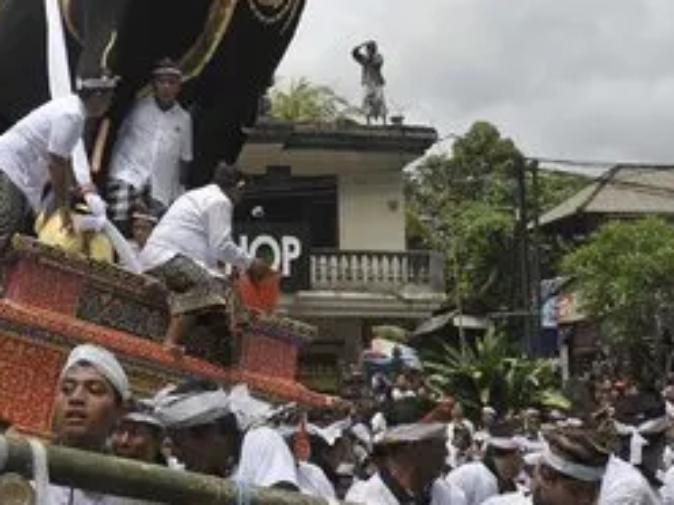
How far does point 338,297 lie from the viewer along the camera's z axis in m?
27.4

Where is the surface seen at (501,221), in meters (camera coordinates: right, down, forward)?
(4.20, -0.84, 35.87)

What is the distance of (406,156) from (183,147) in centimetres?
1872

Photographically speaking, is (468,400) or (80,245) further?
(468,400)

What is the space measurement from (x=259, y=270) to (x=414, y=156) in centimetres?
1875

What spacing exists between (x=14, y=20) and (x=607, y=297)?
2302 cm

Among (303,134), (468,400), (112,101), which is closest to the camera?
(112,101)

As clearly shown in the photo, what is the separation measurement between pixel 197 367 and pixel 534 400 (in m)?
13.3

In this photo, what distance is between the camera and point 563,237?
39661 millimetres

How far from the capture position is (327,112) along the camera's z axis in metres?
37.2

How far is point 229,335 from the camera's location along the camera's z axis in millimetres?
8502

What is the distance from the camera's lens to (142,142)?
9.53m

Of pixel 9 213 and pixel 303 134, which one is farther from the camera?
pixel 303 134

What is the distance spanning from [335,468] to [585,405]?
8.11 m

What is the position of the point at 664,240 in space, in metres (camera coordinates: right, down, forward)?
(7.37, -0.33, 32.04)

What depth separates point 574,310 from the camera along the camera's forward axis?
33.0 meters

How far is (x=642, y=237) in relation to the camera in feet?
105

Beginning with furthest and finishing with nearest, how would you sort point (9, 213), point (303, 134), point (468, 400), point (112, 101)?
point (303, 134) → point (468, 400) → point (112, 101) → point (9, 213)

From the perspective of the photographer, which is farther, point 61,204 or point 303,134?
point 303,134

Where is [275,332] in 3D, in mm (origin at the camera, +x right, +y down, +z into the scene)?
(-421, 541, 9346)

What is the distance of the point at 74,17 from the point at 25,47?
829 mm

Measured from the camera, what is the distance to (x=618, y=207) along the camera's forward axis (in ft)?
127

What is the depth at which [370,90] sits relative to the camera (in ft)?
105
